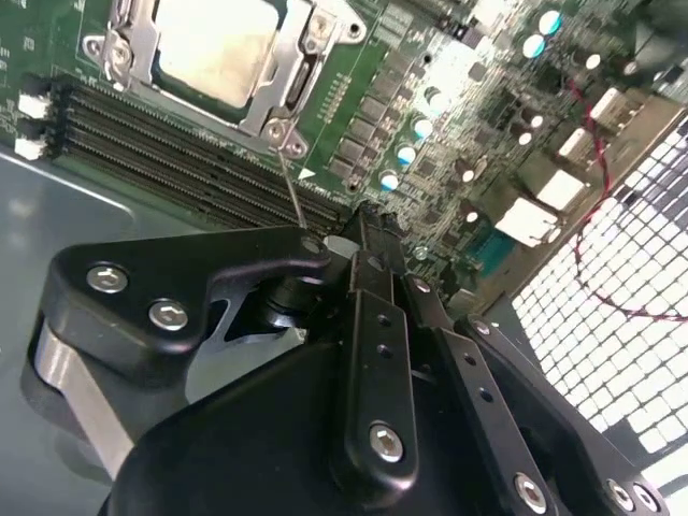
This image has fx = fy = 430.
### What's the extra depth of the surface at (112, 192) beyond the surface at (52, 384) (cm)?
13.7 centimeters

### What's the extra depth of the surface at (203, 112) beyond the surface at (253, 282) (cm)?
9.0 centimeters

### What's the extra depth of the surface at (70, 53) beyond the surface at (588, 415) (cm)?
4.1 centimeters

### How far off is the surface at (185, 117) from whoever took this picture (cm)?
19.1 centimeters

